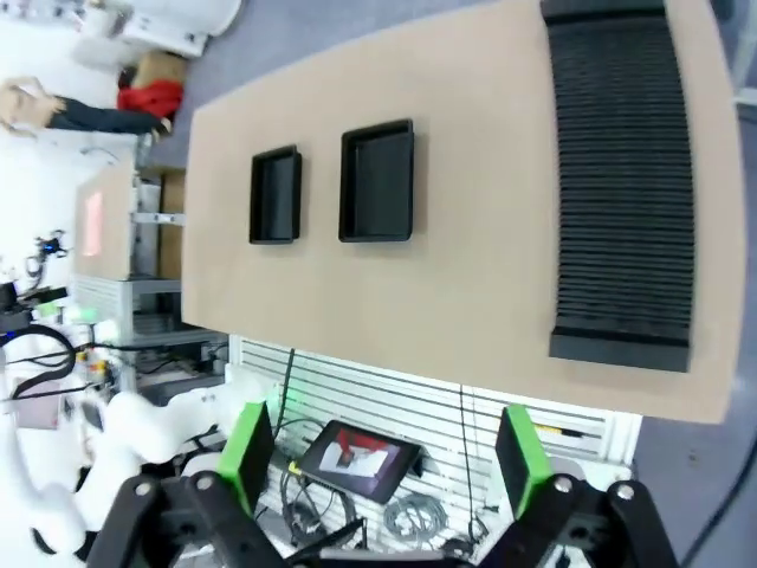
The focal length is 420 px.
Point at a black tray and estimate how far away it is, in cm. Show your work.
Pixel: (277, 168)
Edges: (274, 242), (276, 149)
Apparent span = sqrt((276 - 274)^2 + (242 - 149)^2) = 93 px
Real span ≈ 18.9 cm
Distance from the camera = focal length * real span / apparent span = 420 * 18.9 / 93 = 85.4 cm
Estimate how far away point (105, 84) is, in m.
2.760
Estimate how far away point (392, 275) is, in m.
0.678
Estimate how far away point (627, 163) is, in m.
0.438
